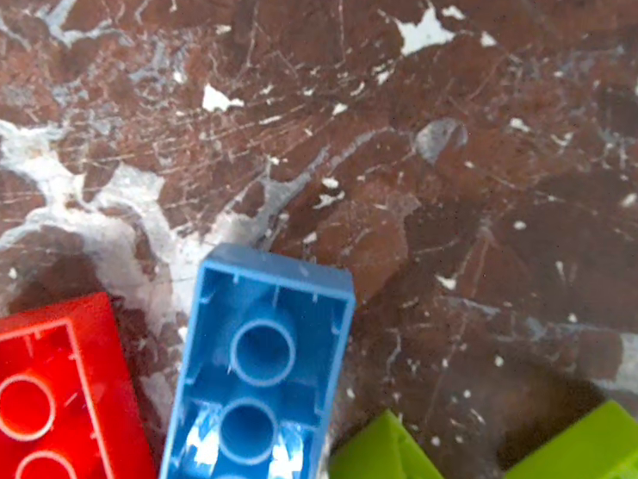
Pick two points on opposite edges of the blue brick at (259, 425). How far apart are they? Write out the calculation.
Actual span ≈ 3.2 cm
Opposite edges: (173, 407), (326, 439)
Span in pixels = √((326 - 173)² + (439 - 407)²) = 156 px
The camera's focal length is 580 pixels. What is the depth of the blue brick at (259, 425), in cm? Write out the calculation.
Depth = focal length · actual span / span in pixels = 580 · 3.2 / 156 = 11.9 cm
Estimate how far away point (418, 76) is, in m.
0.134
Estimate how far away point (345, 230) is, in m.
0.138
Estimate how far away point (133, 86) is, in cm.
13.6
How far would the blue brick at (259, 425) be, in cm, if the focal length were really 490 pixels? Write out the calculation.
Depth = focal length · actual span / span in pixels = 490 · 3.2 / 156 = 10.1 cm
